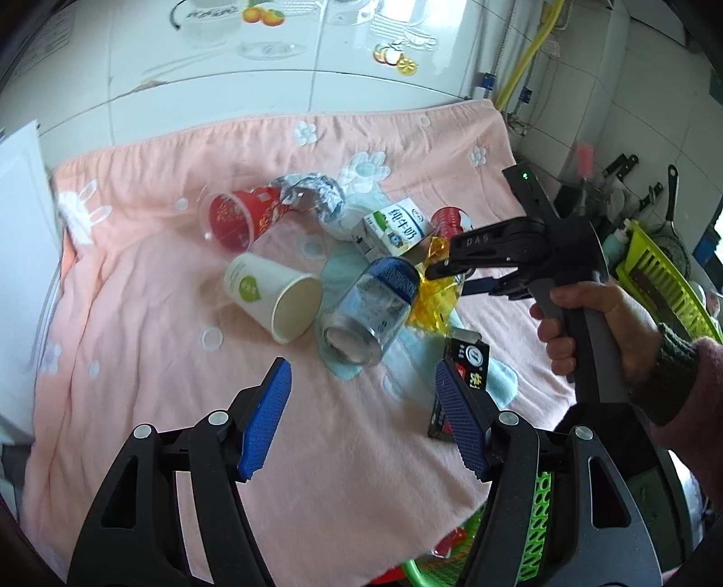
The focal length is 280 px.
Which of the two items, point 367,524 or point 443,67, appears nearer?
point 367,524

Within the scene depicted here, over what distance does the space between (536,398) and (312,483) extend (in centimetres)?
24.4

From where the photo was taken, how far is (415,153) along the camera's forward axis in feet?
1.562

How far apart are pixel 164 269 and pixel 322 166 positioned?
288 mm

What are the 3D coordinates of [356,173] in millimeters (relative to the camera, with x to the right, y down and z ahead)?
(-14, -216, 476)

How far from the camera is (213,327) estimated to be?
0.255 m

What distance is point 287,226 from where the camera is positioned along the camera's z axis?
39.2 cm

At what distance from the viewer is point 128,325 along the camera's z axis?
224 millimetres

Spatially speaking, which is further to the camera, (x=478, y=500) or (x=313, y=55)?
(x=313, y=55)

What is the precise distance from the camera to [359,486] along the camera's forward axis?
0.179 metres

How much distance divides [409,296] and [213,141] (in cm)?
34.2

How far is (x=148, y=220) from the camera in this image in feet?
1.060

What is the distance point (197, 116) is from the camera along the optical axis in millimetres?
295

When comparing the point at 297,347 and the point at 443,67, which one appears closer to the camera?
the point at 297,347

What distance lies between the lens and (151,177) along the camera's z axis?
28.5 cm

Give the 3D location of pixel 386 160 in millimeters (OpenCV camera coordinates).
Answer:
(41, -241, 472)

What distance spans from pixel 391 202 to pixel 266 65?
0.332 metres

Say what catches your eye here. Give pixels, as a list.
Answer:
- green basket (538,506)
